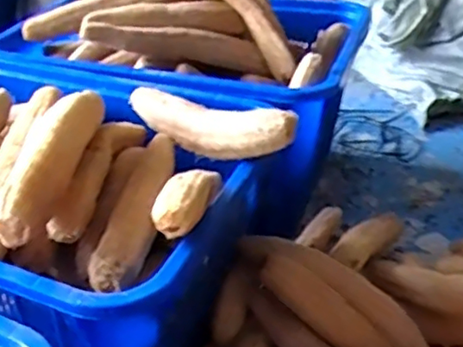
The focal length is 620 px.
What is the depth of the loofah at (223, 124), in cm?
101.2
